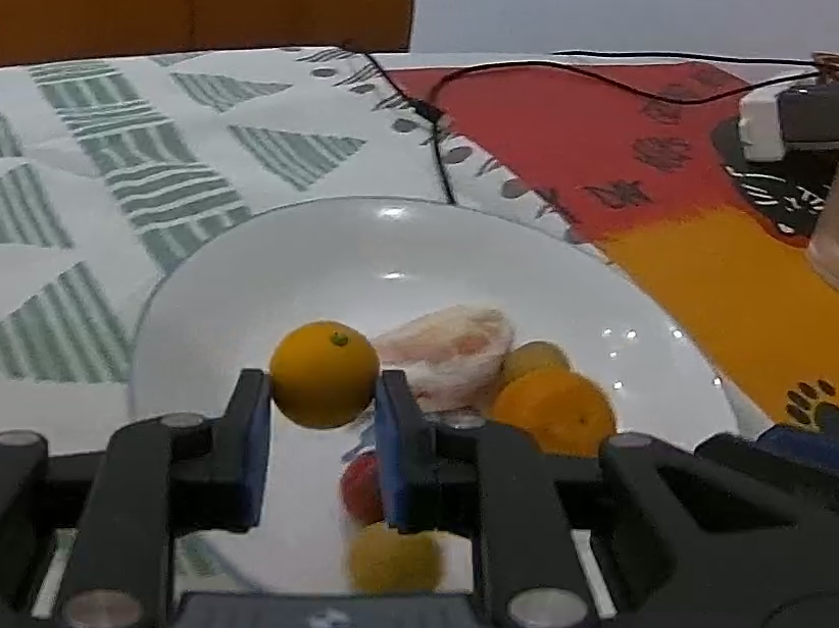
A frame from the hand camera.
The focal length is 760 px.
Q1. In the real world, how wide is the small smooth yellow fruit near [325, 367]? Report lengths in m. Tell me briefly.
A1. Close to 0.020 m.

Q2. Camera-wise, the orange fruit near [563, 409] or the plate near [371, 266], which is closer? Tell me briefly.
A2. The orange fruit is nearer.

